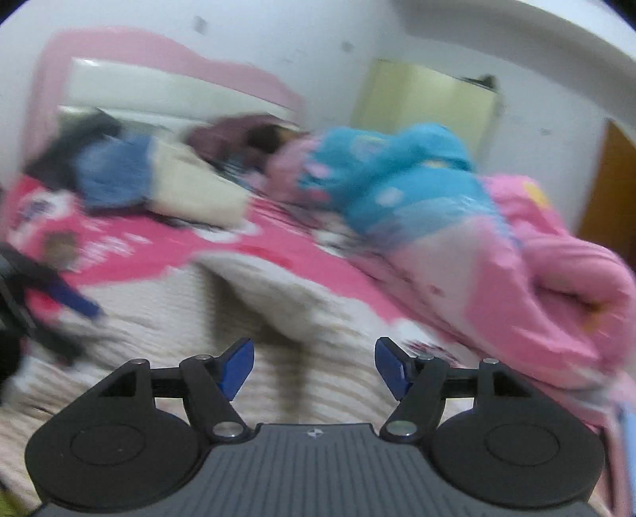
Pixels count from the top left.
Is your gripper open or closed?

Open

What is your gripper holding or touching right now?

Nothing that I can see

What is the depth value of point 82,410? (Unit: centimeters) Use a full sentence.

Point 82,410 lies at roughly 5.0 centimeters from the camera.

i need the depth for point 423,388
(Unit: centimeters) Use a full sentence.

The range from the camera to point 423,388 is 7.4 centimeters.

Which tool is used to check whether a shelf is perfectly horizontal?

A spirit level

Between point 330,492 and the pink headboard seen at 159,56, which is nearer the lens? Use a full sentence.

Comparing how far the pink headboard seen at 159,56 and point 330,492 are from the camera, the nearer is point 330,492.

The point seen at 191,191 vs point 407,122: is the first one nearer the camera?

yes

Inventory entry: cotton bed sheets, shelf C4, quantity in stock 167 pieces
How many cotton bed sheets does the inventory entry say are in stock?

The entry lists 167 pieces in stock.

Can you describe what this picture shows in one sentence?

A messy bed with a pink headboard is piled with clothes and a pink and blue blanket, seen past the black and blue gripper in the foreground.

